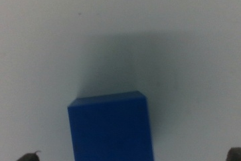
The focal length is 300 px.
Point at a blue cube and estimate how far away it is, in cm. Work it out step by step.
Pixel: (111, 137)
Endpoints: (72, 143), (150, 132)
Apparent size = sqrt((150 - 72)^2 + (143 - 132)^2) = 79 px
Actual size ≈ 4.7 cm
Distance from the camera = focal length * actual size / apparent size = 300 * 4.7 / 79 = 17.8 cm
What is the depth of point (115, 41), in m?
0.228
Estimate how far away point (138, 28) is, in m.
0.228
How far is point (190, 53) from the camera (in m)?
0.233
